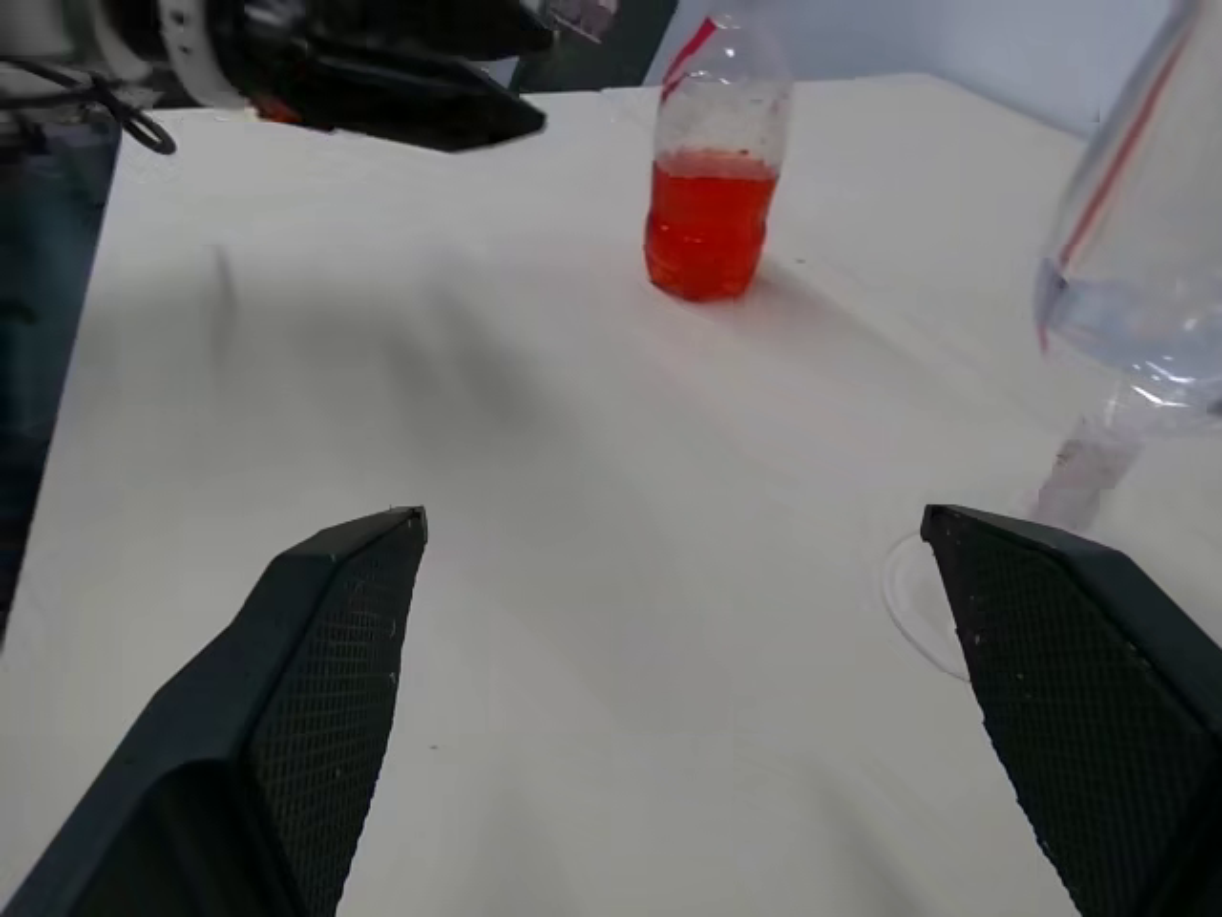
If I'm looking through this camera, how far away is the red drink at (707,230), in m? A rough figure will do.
0.36
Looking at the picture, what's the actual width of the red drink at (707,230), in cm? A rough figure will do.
6
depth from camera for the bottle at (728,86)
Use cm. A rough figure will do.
33
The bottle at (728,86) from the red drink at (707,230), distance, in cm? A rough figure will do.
6
